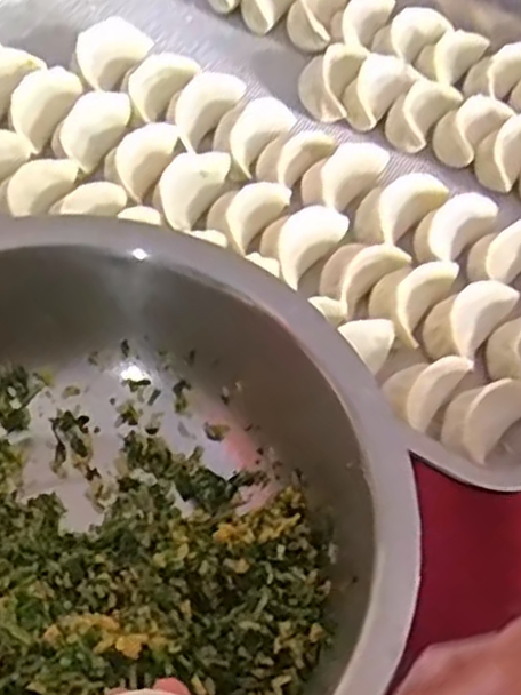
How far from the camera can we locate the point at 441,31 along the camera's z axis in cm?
57.8

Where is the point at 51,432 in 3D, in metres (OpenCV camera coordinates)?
(-0.111, 0.046, 0.400)

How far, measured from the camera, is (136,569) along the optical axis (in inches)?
12.86

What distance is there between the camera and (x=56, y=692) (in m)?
0.265

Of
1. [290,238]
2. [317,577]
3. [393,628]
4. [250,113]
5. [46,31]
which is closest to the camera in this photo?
[393,628]

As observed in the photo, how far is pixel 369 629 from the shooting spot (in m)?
0.274

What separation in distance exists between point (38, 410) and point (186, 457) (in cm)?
8.3

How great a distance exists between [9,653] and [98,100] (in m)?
0.351

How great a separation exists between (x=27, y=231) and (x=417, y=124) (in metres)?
0.279

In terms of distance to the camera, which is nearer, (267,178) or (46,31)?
(267,178)

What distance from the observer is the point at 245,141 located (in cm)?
50.9

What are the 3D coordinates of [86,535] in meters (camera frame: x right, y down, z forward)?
(-0.085, 0.092, 0.361)

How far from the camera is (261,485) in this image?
14.94 inches

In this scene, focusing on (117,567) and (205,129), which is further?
(205,129)

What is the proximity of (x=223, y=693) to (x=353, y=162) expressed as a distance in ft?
1.070

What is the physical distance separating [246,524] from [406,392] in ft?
0.354

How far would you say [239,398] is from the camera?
15.23 inches

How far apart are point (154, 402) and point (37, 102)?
0.720ft

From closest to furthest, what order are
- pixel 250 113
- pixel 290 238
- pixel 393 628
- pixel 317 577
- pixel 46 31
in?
pixel 393 628 → pixel 317 577 → pixel 290 238 → pixel 250 113 → pixel 46 31

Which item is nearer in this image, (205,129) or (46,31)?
(205,129)

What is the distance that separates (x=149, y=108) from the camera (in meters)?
0.522

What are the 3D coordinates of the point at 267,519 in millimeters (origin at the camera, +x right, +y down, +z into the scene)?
(3, 80, 347)

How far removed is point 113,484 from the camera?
383mm
